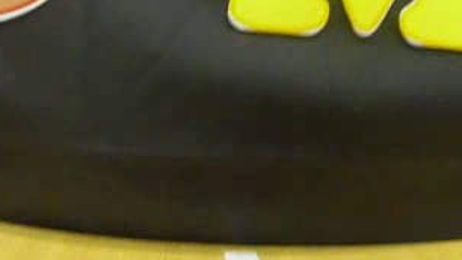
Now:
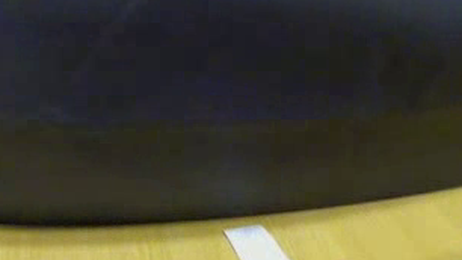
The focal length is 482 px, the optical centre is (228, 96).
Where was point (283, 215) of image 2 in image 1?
[274, 247]
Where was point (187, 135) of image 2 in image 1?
[184, 171]
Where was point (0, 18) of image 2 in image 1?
[71, 92]
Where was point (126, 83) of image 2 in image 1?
[142, 134]
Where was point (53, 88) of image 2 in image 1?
[100, 134]
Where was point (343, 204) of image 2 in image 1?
[321, 242]
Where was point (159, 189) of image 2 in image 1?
[170, 212]
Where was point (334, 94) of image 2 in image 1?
[284, 147]
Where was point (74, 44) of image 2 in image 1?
[112, 108]
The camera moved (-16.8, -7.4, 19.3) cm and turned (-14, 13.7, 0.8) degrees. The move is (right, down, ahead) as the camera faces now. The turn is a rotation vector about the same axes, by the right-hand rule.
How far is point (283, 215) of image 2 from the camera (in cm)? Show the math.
Match in image 1: (274, 247)
Lens distortion: too large to triangulate
Estimated depth: about 54.8 cm
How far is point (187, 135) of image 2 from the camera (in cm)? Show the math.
Match in image 1: (184, 171)
Lens distortion: too large to triangulate
Estimated depth: about 40.1 cm
